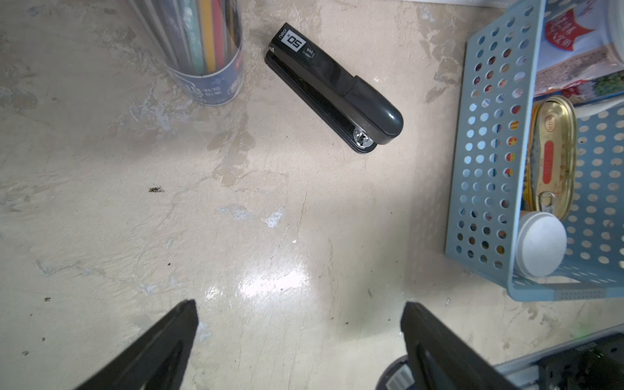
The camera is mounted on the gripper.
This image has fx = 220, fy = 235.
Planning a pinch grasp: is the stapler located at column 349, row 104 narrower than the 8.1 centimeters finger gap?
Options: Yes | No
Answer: Yes
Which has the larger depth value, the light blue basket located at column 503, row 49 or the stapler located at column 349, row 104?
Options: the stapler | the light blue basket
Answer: the light blue basket
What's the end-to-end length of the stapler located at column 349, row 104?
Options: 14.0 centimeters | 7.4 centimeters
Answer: 14.0 centimeters
